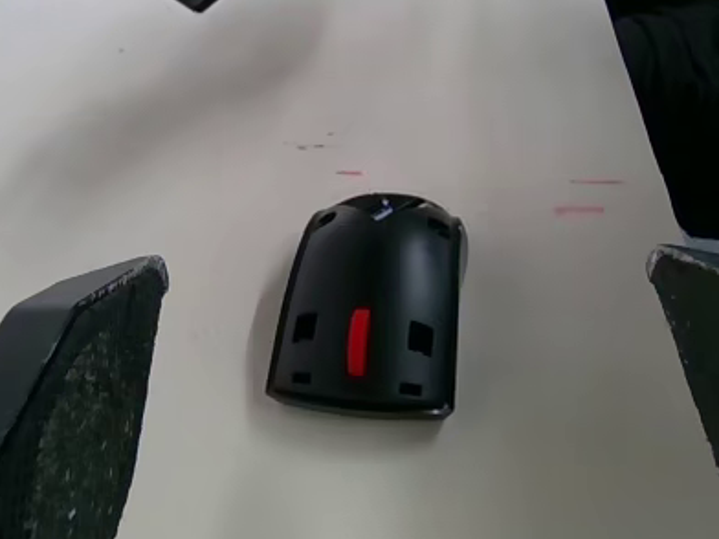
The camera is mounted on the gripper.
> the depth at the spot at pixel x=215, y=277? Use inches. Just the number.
11.2
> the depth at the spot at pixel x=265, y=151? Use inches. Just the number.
13.6
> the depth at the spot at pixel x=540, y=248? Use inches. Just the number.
11.0
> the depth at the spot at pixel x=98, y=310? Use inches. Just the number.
3.1
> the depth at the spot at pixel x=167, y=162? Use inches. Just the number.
13.6
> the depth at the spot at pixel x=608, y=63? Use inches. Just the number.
14.9
